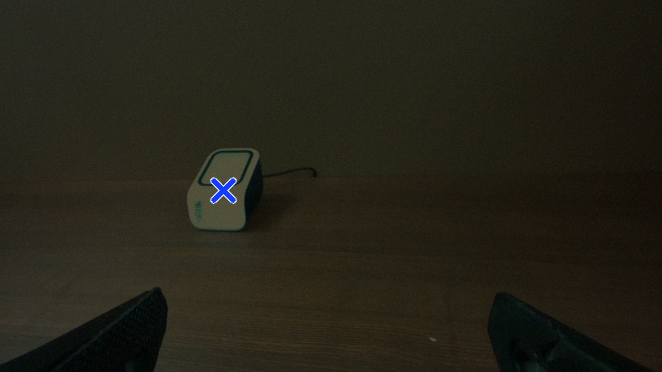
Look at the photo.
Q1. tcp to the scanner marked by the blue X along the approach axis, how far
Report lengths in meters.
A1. 0.356 m

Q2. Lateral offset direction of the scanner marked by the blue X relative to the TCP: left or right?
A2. left

